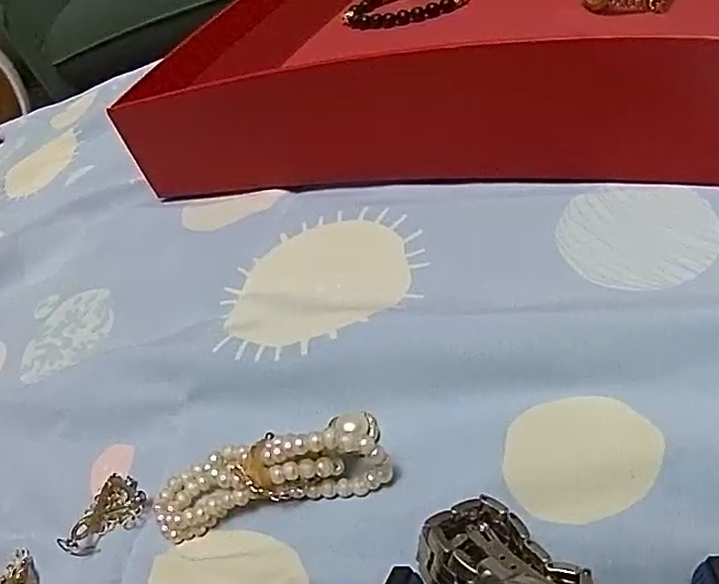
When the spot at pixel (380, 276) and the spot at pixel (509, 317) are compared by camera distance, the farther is the spot at pixel (380, 276).
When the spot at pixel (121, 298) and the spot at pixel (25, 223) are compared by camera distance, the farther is the spot at pixel (25, 223).
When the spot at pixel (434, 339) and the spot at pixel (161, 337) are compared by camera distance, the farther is the spot at pixel (161, 337).
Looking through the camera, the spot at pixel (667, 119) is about 17.1 cm away.
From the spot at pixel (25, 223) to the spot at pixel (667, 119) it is 33.7 cm.
